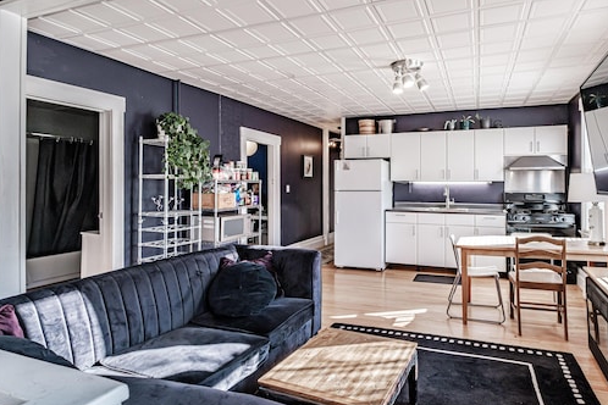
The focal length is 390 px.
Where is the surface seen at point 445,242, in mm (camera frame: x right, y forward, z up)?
(2097, 5632, -585)

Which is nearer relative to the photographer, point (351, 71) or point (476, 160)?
point (351, 71)

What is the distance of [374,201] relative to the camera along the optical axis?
19.4ft

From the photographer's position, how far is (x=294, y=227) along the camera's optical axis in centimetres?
733

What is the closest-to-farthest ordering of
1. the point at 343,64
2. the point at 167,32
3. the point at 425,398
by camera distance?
the point at 425,398
the point at 167,32
the point at 343,64

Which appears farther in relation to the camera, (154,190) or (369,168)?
(369,168)

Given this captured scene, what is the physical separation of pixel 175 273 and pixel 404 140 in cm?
436

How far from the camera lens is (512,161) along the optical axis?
217 inches

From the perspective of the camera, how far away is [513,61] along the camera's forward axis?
3.61m

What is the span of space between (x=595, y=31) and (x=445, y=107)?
2981 mm

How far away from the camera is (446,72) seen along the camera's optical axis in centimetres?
401

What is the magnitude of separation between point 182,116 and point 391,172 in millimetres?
3254

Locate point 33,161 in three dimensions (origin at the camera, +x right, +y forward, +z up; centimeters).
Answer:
(-357, 552, 55)

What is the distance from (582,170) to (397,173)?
98.9 inches

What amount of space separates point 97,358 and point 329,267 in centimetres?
432

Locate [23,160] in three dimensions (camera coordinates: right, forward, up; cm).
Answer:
(-199, 297, 31)

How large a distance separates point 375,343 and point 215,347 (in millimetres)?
918

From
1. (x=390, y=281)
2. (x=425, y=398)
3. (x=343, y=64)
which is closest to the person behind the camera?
(x=425, y=398)

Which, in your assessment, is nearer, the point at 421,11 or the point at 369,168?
the point at 421,11

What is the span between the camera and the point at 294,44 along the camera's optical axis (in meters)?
3.36

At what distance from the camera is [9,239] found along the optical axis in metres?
2.91

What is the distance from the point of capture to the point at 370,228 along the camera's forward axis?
19.5 feet

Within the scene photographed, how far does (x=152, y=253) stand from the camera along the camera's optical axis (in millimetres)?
4457
